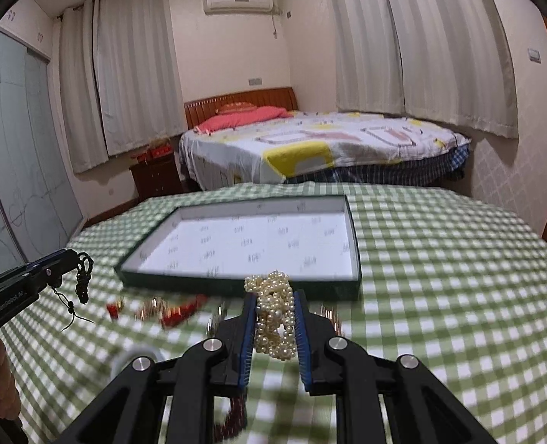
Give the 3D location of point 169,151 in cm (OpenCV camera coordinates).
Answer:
(-101.9, -71.9, 210.0)

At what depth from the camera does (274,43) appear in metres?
2.435

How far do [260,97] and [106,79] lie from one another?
1.823 metres

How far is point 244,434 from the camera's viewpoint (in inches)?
4.76

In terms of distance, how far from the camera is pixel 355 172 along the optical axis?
766 mm

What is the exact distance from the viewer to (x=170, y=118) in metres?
2.179

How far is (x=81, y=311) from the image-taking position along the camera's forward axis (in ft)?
0.842

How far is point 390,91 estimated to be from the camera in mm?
1462

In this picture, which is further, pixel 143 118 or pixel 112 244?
pixel 143 118

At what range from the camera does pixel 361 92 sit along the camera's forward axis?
5.682 feet

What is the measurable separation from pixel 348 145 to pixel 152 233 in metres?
0.644

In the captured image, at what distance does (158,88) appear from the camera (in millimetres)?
1992

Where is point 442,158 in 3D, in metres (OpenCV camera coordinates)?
(0.918, -0.371, 1.011)

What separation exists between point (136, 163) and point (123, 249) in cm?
195.1

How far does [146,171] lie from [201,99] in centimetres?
104.9

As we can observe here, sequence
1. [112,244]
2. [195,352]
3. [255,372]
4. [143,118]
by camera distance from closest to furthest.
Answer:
[195,352] → [255,372] → [112,244] → [143,118]

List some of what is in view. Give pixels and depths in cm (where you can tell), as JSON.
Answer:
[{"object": "tray", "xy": [238, 284], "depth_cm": 24.4}, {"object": "pearl bracelet", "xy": [275, 317]}]

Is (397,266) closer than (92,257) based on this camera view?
Yes
